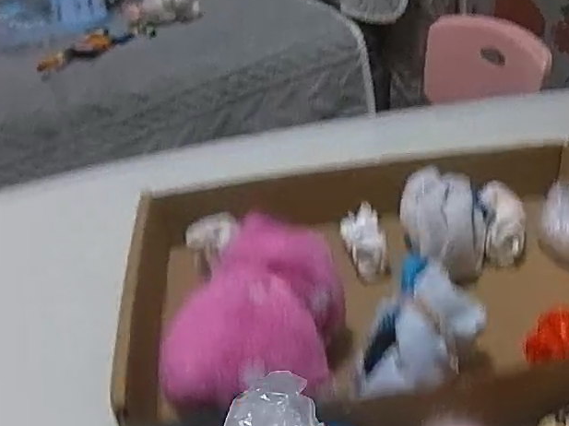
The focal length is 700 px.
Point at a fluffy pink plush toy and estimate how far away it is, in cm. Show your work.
Location: (267, 312)
Endpoints: (186, 300), (328, 342)
Span in the image = √((328 − 186)² + (342 − 300)²) = 148 px
Actual span ≈ 7.0 cm
Depth = focal length × actual span ÷ span in the image = 700 × 7.0 ÷ 148 = 33.1 cm
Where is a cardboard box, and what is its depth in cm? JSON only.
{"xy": [503, 391], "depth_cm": 30.8}
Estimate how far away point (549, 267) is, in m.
0.438
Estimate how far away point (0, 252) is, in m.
0.526
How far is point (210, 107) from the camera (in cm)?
122.0
